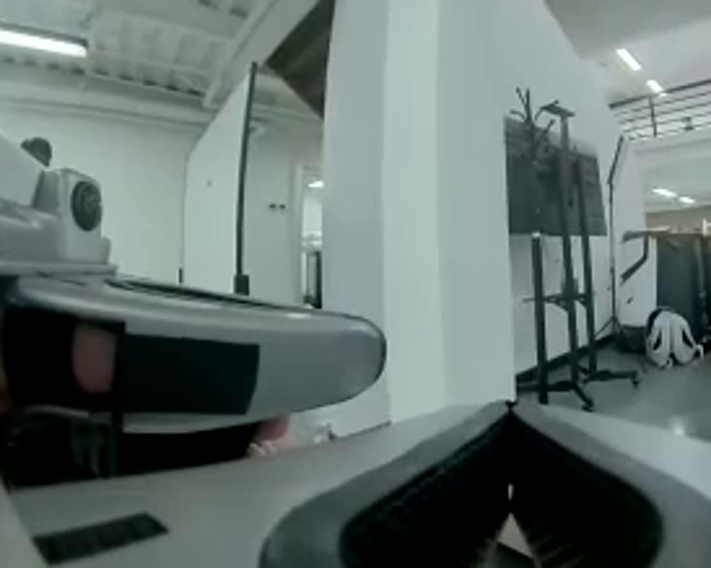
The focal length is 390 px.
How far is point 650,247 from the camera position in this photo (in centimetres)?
248.2

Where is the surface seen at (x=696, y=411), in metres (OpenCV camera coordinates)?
(1.652, 0.761, 1.501)

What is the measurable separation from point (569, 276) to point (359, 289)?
1.179m

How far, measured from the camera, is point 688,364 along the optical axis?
2109 mm

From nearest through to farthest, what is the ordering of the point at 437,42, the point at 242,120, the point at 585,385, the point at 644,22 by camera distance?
1. the point at 437,42
2. the point at 242,120
3. the point at 585,385
4. the point at 644,22

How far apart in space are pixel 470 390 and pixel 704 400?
1.771 meters

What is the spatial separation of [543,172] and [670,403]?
150.1cm

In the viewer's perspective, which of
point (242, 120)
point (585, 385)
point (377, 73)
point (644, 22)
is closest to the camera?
point (242, 120)

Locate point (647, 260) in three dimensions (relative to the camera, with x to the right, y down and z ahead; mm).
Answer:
(2263, -112, 2526)

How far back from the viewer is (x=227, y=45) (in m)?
2.642

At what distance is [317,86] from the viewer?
2894 mm

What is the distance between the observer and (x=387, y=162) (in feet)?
3.128

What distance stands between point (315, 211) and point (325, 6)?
2430 mm

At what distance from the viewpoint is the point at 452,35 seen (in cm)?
79.3

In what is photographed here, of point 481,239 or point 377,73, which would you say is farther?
point 377,73

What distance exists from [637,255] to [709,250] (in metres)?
0.830

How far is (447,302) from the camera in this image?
82.6cm

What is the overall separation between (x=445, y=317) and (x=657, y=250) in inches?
106.13

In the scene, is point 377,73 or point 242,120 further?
point 377,73

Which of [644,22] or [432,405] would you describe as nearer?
[432,405]

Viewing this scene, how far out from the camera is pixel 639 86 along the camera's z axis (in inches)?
238.86

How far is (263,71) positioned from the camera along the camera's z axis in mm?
2934

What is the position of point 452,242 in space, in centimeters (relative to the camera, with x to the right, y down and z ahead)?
(20.3, -8.6, 82.5)
